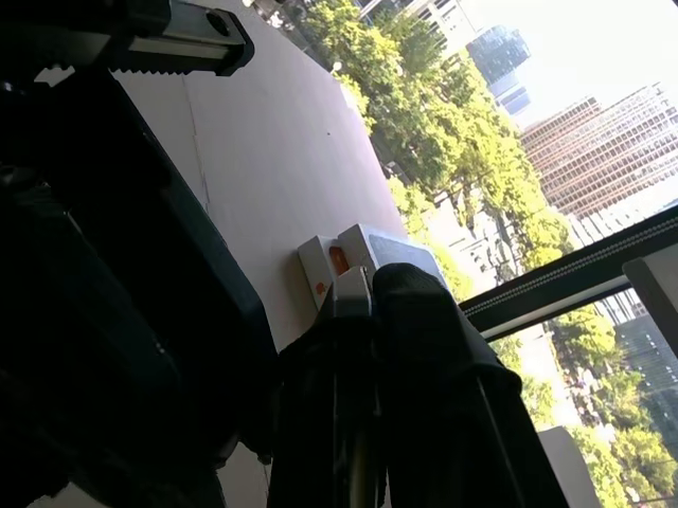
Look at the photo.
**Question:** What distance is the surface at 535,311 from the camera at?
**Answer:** 69.7 centimetres

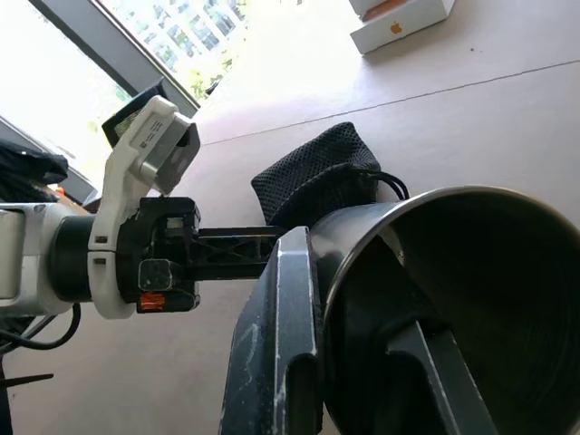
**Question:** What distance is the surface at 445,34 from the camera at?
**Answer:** 31.0 centimetres

